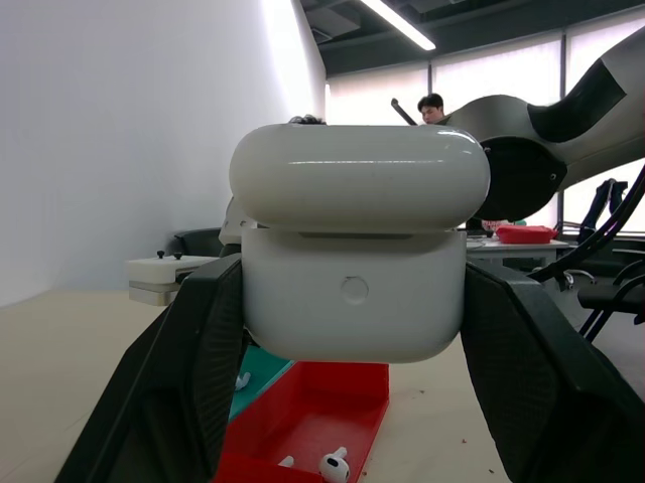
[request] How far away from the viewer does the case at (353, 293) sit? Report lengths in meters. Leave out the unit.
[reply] 0.087
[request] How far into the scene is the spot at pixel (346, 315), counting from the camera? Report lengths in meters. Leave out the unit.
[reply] 0.086
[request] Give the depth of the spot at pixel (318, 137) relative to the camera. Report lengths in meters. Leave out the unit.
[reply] 0.078
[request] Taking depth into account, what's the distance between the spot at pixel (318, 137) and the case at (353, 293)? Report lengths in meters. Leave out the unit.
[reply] 0.034
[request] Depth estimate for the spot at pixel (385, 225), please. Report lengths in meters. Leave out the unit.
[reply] 0.080
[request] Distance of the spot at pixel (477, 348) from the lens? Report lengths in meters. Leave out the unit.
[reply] 0.085
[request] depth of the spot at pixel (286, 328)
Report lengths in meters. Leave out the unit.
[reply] 0.088
